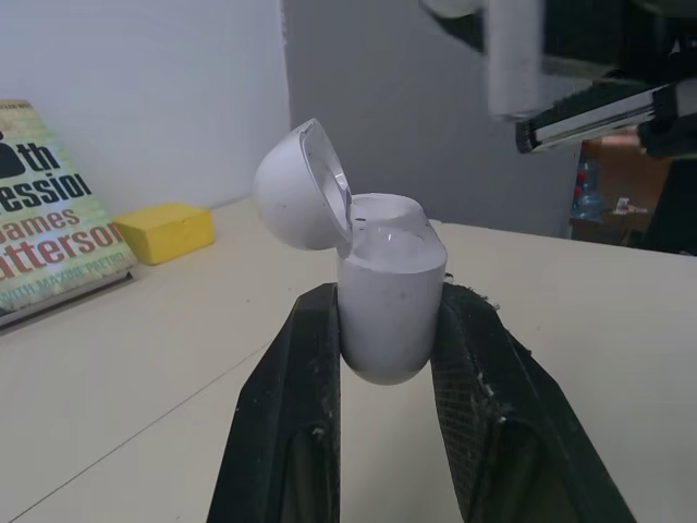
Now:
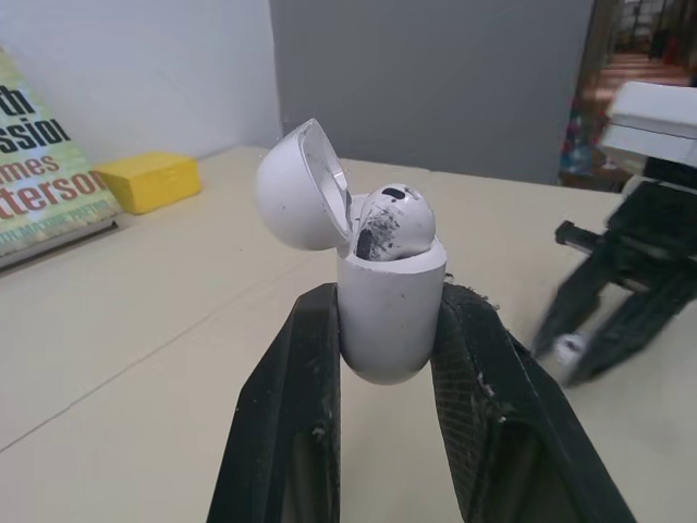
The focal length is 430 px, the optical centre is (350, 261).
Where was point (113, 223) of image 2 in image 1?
[128, 275]
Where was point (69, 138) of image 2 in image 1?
[90, 192]
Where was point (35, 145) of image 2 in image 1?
[58, 199]
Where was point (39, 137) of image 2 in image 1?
[62, 191]
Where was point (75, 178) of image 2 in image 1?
[94, 230]
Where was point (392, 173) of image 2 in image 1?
hidden
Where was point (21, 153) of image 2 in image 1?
[44, 207]
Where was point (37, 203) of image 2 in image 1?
[56, 256]
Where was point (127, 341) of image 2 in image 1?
[139, 403]
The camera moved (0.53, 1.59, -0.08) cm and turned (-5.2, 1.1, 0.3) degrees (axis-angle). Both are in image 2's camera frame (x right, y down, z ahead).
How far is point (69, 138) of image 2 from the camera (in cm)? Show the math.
Same point in image 1: (90, 192)
Lens distortion: small
Corrected for the turn = (90, 192) rotated by (5.2, -1.1, -0.3) degrees = (73, 152)
Shift in y = 152 - 138 = 14 px
Pixels from centre = 152 - 261 = -109 px
Depth = (focal length * move down - pixels from centre * move ahead) / shift = (430 * 1.59 - (-109) * (-0.08)) / 14 = (683.7 - 8.72) / 14 = 674.98 / 14 = 48.2 cm
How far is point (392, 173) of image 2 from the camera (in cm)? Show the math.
Same point in image 1: hidden, so can't triangulate
Estimated depth ~ 61.1 cm
